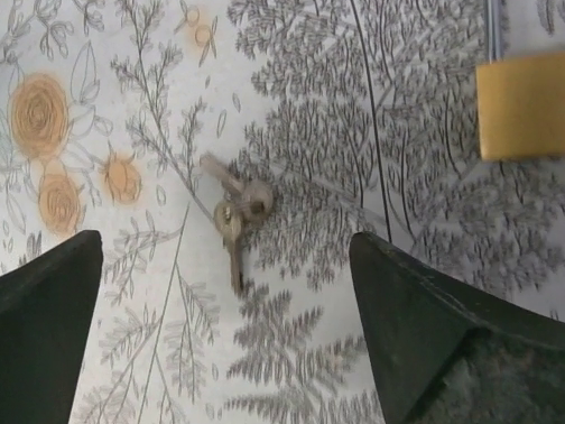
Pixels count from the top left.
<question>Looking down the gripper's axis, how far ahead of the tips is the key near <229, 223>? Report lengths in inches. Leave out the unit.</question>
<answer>0.8</answer>
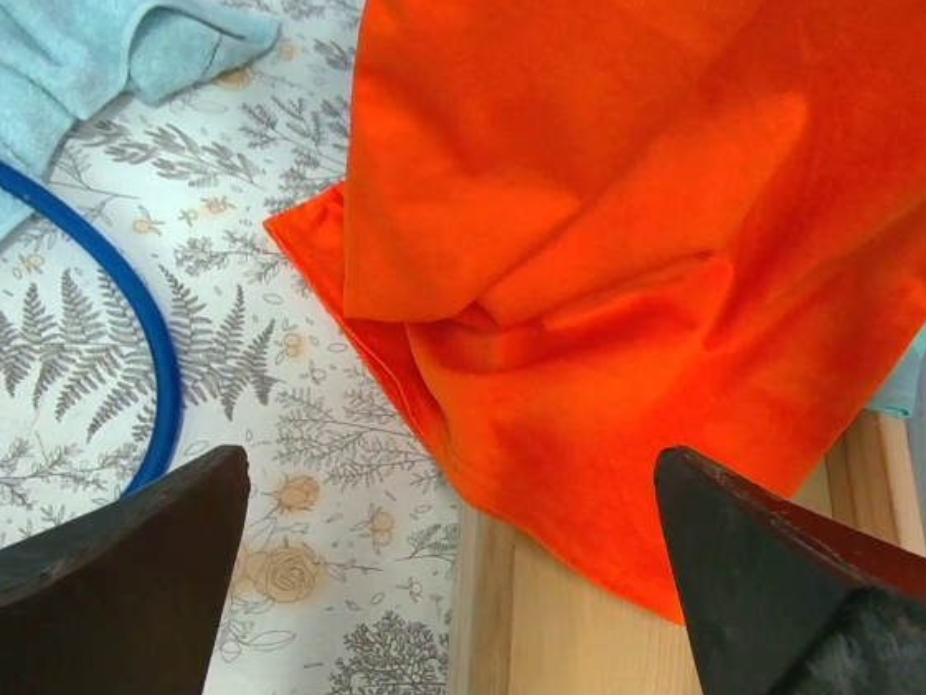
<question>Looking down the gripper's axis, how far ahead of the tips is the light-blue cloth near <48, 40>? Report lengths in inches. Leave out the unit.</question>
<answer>11.5</answer>
